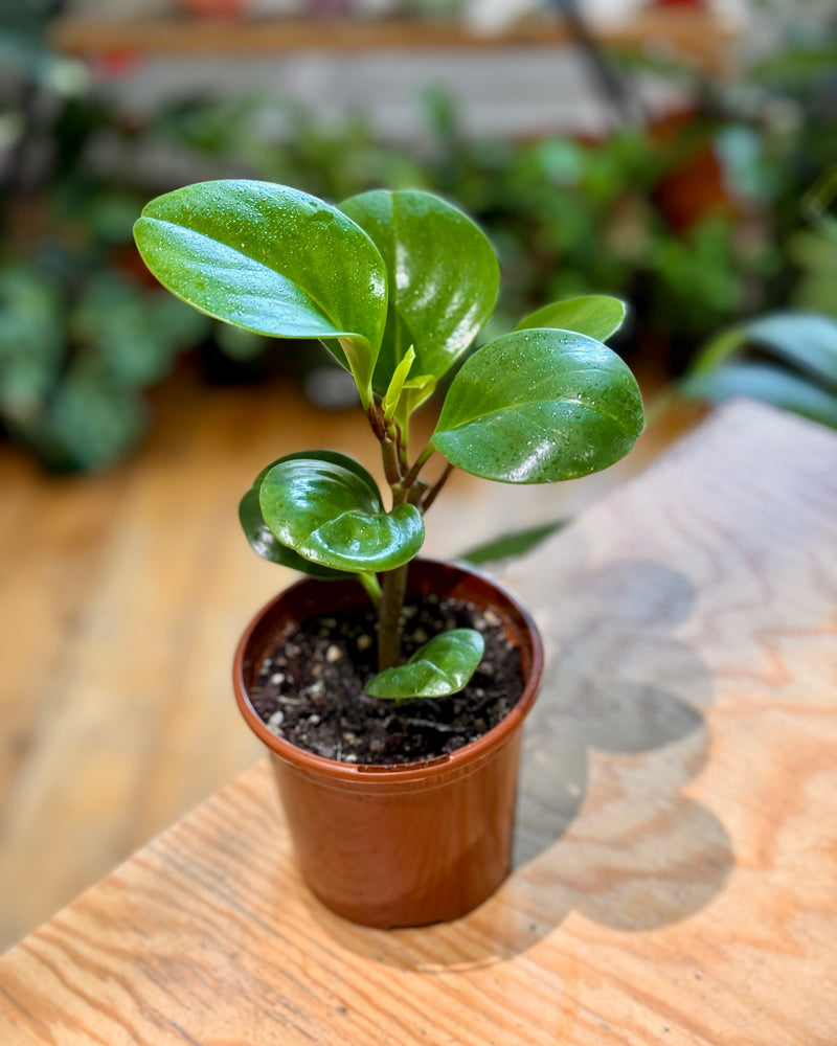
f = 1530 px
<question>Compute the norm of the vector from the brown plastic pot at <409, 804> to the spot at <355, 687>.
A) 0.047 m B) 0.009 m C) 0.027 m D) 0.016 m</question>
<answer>A)</answer>
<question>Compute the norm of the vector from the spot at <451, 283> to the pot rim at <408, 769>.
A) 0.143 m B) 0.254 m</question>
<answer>A)</answer>
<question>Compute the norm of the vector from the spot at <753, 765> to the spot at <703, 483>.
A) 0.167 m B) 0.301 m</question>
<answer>A)</answer>
